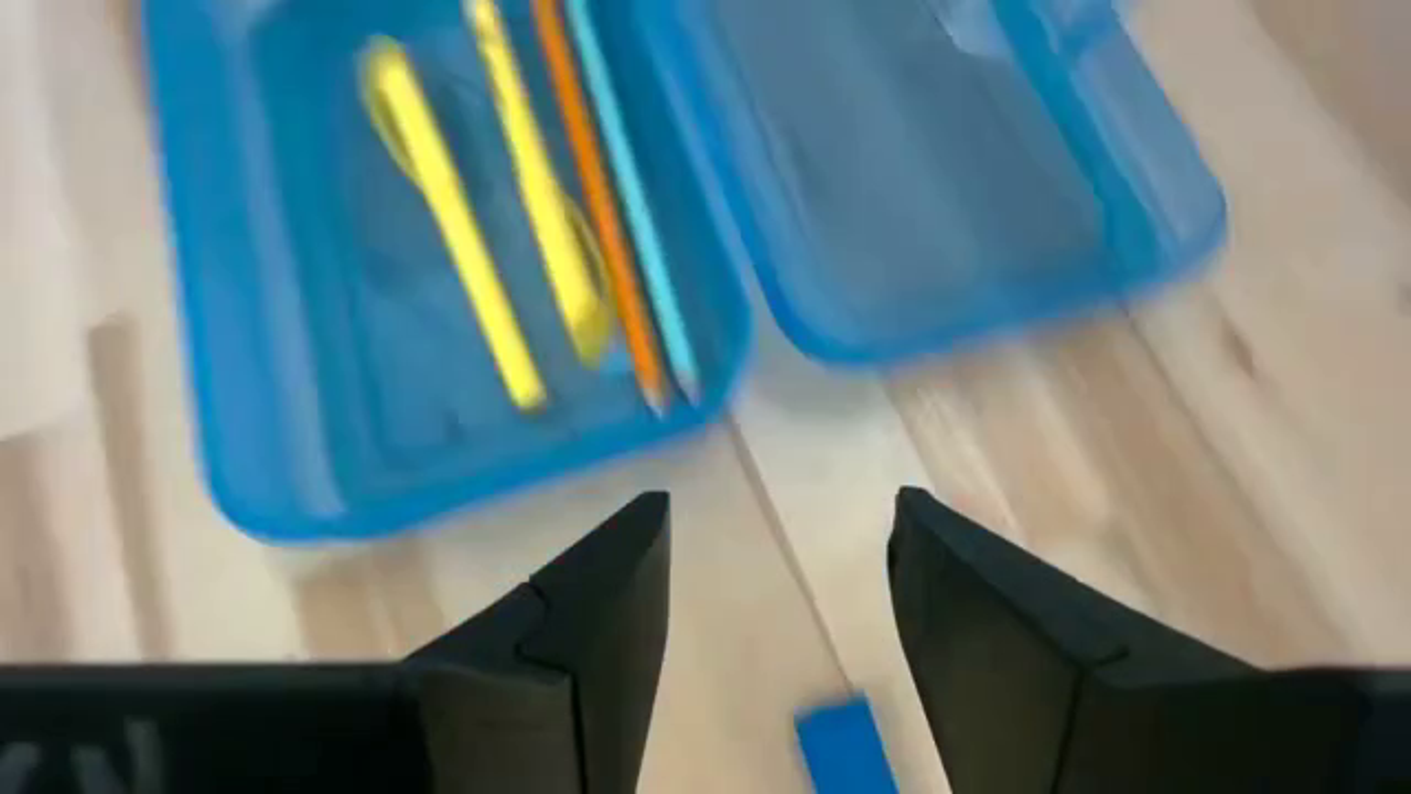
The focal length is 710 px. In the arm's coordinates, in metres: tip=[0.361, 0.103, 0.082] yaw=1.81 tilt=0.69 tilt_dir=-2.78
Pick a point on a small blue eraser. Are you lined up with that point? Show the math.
Small blue eraser: at (834, 746)
Going straight down, the gripper lands at: (787, 576)
Offset right in the image ≈ 0.011 m
Offset up in the image ≈ -0.042 m
Image right, in the arm's axes = (cos(yaw), sin(yaw)) = (cos(1.81), sin(1.81)) = (-0.237, 0.972)
Image up, in the arm's axes = (-sin(yaw), cos(yaw)) = (-0.972, -0.237)
Move = offset right · image right + offset up · image up = 0.011 · (-0.237, 0.972) + (-0.042) · (-0.972, -0.237) = (0.038, 0.021) m
Target = tip + move = (0.361, 0.103) + (0.038, 0.021) = (0.399, 0.124) m
Distance to move = √(0.038² + 0.021²) = 0.043 m
Lined up (within 0.02 m)? 0.043 ≥ 0.02, so no
